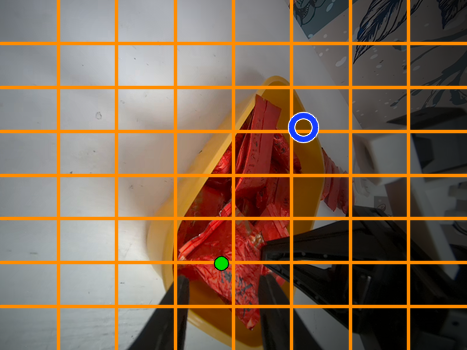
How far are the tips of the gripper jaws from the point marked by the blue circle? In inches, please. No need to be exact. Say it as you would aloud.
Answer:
Nine inches
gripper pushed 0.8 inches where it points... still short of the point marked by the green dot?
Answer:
Yes
